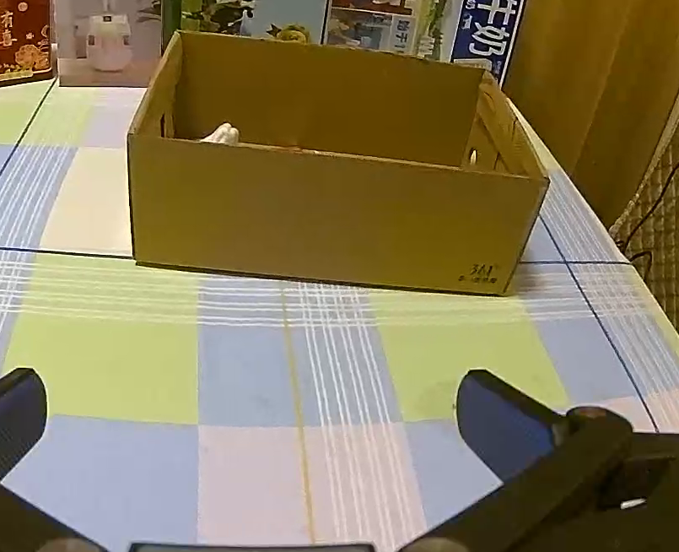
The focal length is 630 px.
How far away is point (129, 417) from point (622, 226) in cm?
105.1

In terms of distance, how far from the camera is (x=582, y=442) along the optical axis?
0.091 m

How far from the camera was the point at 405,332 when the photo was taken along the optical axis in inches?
20.65

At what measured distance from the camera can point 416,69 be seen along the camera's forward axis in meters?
0.636

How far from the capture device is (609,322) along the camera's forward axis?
22.59 inches

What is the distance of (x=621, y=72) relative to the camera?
1035 millimetres

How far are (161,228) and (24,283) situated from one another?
0.129 meters

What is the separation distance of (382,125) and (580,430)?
0.617 m

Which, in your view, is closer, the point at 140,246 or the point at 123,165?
the point at 140,246

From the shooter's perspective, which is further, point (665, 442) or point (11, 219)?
point (11, 219)

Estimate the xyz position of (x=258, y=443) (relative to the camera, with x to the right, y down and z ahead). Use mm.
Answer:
(-53, 115, 419)

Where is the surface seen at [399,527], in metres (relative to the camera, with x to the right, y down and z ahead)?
(0.042, 0.163, 0.387)

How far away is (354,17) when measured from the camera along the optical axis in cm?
79.1

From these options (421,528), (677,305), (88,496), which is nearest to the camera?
(88,496)

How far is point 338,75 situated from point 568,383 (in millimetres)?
381

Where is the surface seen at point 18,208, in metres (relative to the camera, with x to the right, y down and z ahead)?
(-0.309, -0.062, 0.550)

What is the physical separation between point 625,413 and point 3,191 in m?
0.618

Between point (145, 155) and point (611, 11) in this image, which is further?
point (611, 11)

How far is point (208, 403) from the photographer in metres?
0.436

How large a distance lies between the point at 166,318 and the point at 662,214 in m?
0.954

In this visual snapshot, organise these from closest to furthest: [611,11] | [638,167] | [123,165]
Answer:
[123,165]
[611,11]
[638,167]

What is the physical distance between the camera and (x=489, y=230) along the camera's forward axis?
20.44 inches

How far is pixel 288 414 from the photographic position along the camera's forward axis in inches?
17.46
